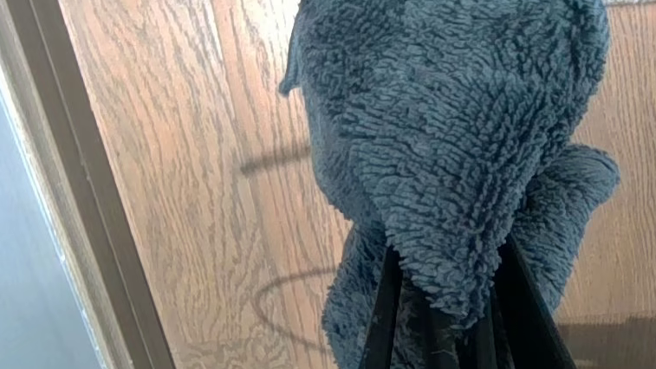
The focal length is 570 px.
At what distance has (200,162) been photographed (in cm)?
50.4

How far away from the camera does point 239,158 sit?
49.9 centimetres

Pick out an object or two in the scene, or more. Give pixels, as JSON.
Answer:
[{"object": "cloth", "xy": [442, 95]}]

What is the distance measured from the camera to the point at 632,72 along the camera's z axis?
43.1 cm

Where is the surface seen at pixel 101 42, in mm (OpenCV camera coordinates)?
(-174, -109, 480)

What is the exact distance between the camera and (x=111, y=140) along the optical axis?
0.507 meters

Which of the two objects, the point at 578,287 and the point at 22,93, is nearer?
the point at 22,93

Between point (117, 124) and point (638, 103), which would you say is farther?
point (117, 124)

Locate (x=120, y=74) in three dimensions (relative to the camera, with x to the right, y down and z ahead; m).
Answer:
(-0.163, -0.086, 0.487)

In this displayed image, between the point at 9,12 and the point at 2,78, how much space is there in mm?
44

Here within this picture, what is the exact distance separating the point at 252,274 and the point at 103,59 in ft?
0.707

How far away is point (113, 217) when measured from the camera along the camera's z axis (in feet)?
1.667

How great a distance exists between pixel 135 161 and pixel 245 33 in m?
0.147

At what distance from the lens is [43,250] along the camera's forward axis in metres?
0.444

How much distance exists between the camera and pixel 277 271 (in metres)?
0.529

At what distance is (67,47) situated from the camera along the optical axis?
0.478m

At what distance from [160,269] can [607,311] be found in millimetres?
421

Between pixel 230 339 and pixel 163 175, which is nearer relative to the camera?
pixel 163 175
